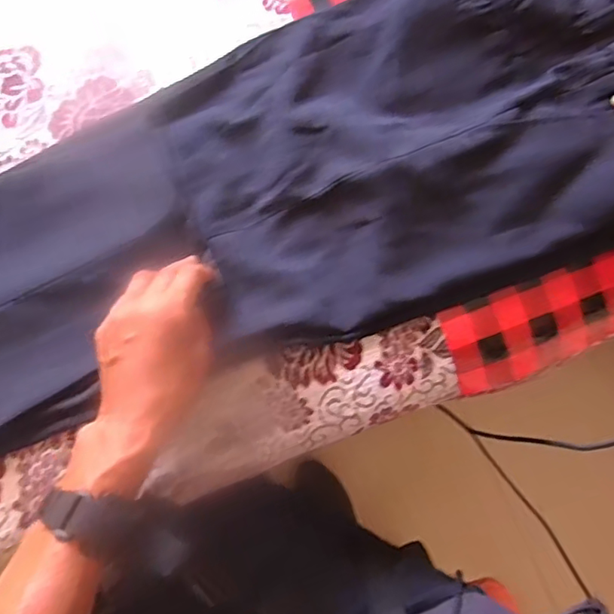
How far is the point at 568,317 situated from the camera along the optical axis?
0.49 meters

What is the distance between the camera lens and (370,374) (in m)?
0.47

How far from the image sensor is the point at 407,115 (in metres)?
0.51

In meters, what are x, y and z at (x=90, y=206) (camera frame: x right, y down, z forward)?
(-0.204, -0.094, 0.493)

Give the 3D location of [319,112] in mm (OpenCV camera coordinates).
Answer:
(11, -184, 506)

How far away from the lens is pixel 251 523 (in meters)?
0.64

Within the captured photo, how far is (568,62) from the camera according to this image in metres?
0.51

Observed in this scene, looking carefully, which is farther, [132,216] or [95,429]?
[132,216]

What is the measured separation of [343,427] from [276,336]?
0.10 metres

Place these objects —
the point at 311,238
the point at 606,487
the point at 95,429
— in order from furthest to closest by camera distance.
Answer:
the point at 606,487 → the point at 311,238 → the point at 95,429

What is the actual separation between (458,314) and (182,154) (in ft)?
0.96

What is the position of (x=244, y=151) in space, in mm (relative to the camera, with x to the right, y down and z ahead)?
(-60, -148, 508)

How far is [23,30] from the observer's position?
559 mm

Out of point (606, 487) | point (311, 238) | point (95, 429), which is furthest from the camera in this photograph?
point (606, 487)

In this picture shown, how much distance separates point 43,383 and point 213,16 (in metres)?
0.41

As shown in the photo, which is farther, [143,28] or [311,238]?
[143,28]

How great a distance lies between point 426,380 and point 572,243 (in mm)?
172

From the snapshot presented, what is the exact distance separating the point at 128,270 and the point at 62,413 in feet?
0.43

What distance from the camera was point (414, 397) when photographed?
1.593ft

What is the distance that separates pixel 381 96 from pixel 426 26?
0.08 meters

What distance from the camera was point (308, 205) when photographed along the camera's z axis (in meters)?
0.49

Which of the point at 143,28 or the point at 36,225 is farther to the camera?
the point at 143,28

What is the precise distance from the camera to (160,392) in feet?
1.25
